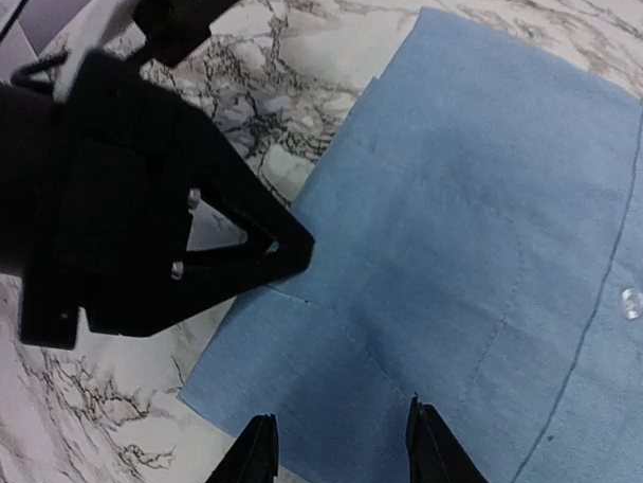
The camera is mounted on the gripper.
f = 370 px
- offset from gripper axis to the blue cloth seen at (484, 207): 67 millimeters to the right / 38 millimeters up
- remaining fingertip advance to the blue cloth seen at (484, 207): 80 millimeters
